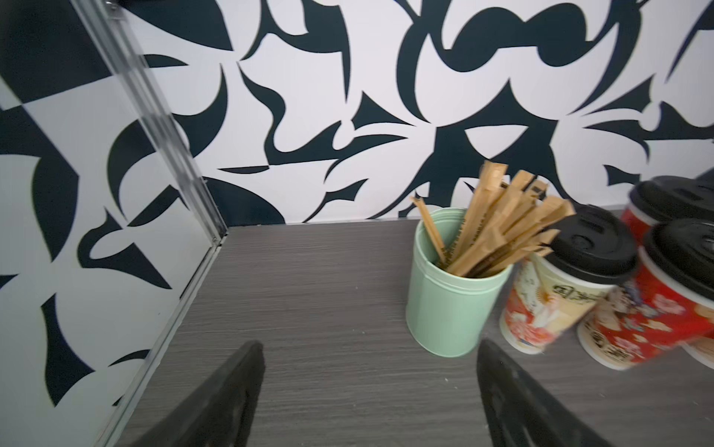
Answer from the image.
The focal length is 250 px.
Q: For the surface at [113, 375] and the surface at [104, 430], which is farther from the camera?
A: the surface at [113, 375]
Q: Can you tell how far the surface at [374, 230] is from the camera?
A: approximately 20.1 inches
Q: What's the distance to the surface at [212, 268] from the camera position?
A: approximately 17.7 inches
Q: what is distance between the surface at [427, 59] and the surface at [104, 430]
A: approximately 23.9 inches
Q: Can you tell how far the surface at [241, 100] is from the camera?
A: approximately 16.3 inches
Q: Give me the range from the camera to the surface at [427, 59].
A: approximately 15.4 inches
